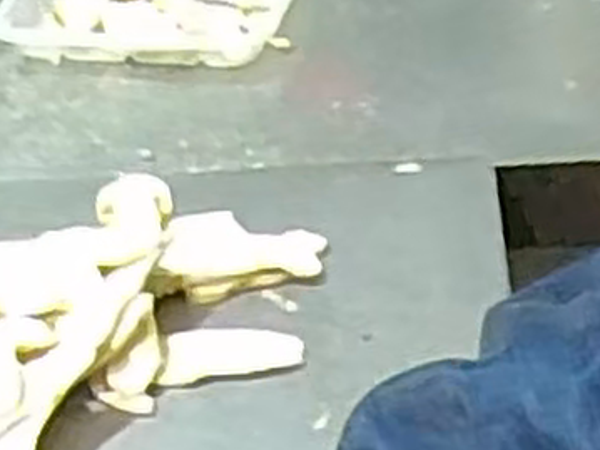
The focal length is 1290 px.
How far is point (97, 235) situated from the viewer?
474 mm

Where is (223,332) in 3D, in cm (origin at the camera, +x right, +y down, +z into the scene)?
(-2.6, 3.7, 44.6)

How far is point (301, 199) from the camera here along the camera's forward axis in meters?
0.51

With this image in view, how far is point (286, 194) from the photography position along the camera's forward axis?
0.52 metres

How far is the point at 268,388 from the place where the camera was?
43.0 centimetres

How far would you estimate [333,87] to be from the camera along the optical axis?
579 millimetres

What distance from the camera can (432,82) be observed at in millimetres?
582

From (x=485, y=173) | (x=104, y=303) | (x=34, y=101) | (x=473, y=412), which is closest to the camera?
(x=473, y=412)

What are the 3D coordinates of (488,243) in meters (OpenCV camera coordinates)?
(0.072, 0.007, 0.491)

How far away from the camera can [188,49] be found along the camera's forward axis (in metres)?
0.59

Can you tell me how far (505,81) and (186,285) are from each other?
8.00 inches

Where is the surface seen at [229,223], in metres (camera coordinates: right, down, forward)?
(-0.026, 0.000, 0.483)

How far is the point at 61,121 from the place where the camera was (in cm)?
57.7

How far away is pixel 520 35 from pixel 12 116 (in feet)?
0.78

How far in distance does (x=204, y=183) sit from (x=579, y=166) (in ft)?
0.51

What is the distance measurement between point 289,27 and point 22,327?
0.790 feet

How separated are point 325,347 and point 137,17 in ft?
0.77

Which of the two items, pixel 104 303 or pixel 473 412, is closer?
pixel 473 412

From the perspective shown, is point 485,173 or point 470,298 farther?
point 485,173

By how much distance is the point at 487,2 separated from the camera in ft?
2.10

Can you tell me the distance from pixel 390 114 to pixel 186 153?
0.09 meters

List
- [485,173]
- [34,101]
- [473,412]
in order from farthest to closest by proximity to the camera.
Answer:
[34,101] > [485,173] > [473,412]
